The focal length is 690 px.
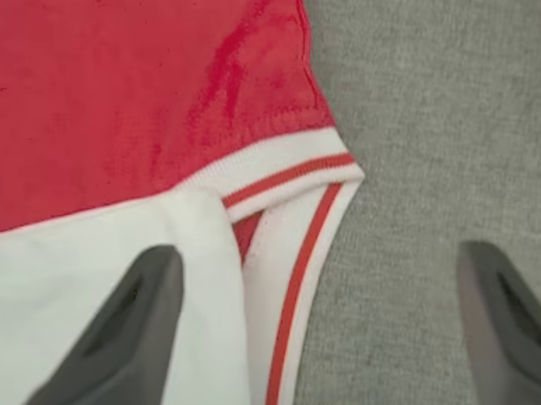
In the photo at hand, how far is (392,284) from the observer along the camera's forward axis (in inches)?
7.51

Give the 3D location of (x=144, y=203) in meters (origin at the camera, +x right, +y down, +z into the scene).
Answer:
(-0.034, 0.000, 0.190)

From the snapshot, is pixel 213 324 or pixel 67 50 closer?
pixel 213 324

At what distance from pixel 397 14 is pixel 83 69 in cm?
9.6

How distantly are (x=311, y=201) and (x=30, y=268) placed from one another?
7.9 cm

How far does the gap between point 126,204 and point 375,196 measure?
70 mm

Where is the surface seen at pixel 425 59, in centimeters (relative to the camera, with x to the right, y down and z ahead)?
(4.6, -4.3, 20.5)

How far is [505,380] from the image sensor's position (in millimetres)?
82

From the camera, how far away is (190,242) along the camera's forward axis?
0.183 m

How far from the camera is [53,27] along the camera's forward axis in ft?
0.696

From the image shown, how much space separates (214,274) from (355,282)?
40 millimetres

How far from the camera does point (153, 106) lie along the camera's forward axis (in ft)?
0.666

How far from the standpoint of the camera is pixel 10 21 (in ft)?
0.703

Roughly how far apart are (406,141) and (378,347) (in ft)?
0.194

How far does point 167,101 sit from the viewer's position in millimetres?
203

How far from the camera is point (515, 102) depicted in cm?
20.0

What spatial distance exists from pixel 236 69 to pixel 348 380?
0.304 feet

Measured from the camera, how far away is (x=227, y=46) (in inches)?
7.94

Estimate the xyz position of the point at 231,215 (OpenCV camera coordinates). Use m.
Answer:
(-0.010, 0.004, 0.192)
